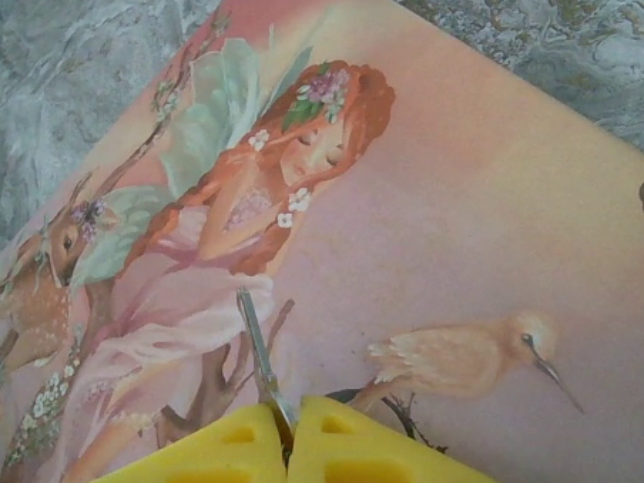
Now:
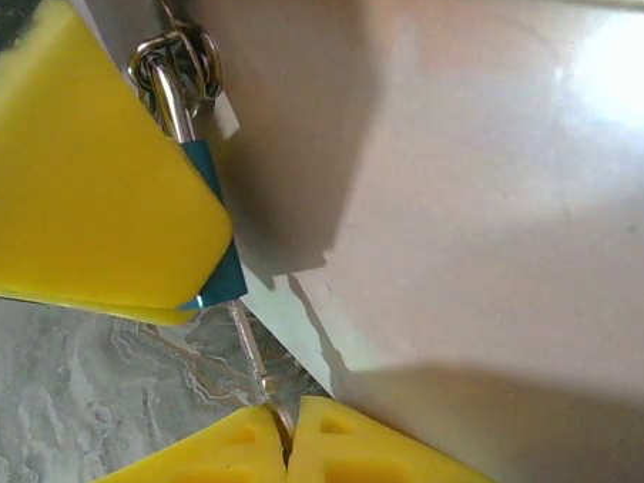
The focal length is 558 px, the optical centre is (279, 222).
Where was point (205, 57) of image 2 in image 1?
out of view
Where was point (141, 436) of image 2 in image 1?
out of view
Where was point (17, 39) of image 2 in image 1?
out of view
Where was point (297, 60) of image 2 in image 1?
out of view
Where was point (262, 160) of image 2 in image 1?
out of view
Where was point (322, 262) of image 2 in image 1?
out of view
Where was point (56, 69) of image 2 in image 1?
out of view
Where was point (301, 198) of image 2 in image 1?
out of view
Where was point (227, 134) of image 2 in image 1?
out of view
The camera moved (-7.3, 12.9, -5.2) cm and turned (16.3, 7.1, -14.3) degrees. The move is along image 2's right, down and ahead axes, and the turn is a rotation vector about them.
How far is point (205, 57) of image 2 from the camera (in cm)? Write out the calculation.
Match in image 1: out of view, so can't triangulate
Depth ~ 9.2 cm
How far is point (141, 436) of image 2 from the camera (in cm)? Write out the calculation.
Match in image 1: out of view, so can't triangulate
Depth ~ 18.2 cm
